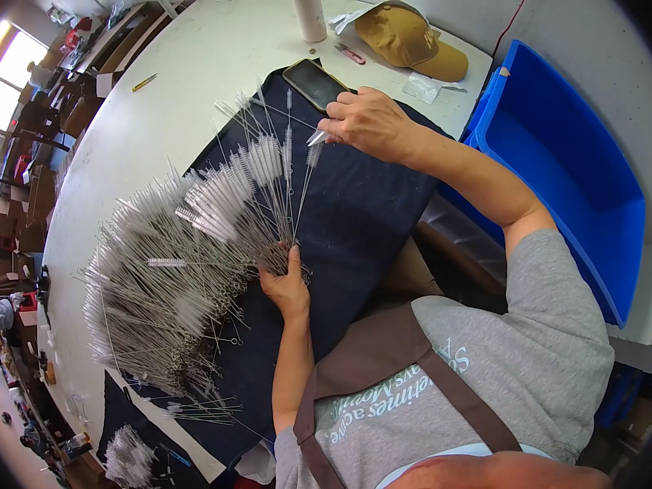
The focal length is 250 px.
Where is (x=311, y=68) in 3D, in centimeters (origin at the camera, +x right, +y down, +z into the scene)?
(-3.0, -39.5, 46.2)

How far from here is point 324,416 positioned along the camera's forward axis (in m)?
0.235

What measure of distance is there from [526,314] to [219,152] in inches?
22.81

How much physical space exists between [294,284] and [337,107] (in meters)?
0.252

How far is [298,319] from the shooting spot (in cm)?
35.5

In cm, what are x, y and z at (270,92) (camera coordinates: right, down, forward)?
(-12.3, -33.8, 47.3)

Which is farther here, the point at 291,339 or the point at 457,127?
the point at 457,127

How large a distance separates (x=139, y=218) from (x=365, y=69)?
54.9 cm

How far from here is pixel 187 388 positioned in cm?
44.0

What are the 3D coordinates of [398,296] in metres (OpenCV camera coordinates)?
(0.139, 0.100, 0.463)

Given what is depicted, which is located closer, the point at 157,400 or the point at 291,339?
the point at 291,339

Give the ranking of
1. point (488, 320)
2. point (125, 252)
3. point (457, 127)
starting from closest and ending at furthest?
point (488, 320), point (125, 252), point (457, 127)

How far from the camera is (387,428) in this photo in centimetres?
17.2

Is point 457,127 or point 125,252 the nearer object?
point 125,252

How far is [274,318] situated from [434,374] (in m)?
0.320

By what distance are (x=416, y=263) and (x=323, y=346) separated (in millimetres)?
266

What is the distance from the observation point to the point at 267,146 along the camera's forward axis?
469 millimetres

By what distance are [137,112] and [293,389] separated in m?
0.847

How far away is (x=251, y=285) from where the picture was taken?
1.480 feet

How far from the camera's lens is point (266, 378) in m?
0.434

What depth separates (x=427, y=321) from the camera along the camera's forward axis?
0.887 ft

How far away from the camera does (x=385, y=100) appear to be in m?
0.240

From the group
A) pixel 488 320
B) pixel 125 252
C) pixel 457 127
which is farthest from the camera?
pixel 457 127
